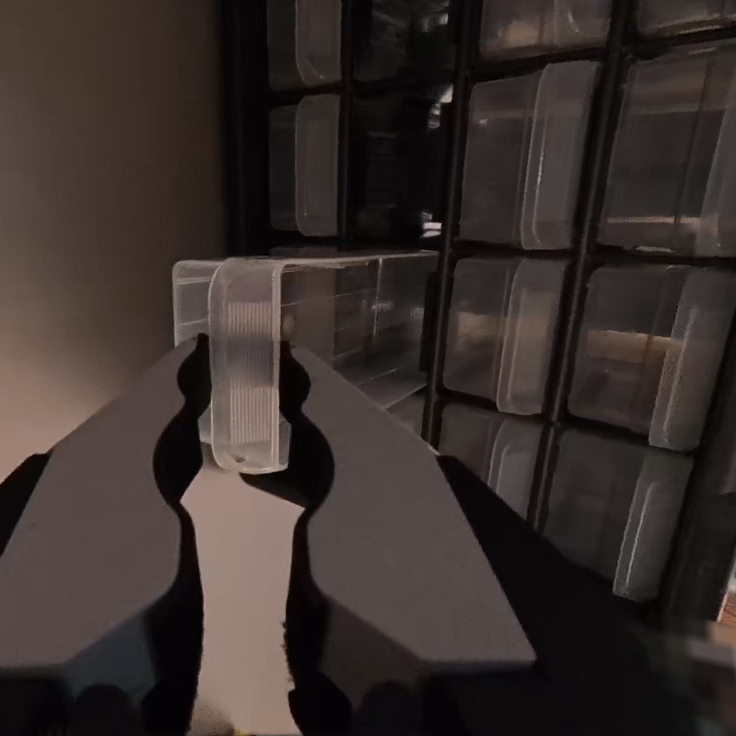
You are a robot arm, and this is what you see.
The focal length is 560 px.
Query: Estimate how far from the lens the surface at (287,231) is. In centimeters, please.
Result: Roughly 26.7 cm from the viewpoint.
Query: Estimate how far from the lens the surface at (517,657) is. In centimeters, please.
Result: Roughly 6.8 cm from the viewpoint.
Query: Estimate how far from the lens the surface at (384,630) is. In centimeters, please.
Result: Roughly 6.7 cm from the viewpoint.
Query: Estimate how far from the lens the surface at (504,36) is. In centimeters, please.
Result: Roughly 20.5 cm from the viewpoint.
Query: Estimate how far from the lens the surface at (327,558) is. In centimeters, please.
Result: Roughly 7.6 cm from the viewpoint.
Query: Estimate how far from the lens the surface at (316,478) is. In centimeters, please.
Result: Roughly 9.9 cm from the viewpoint.
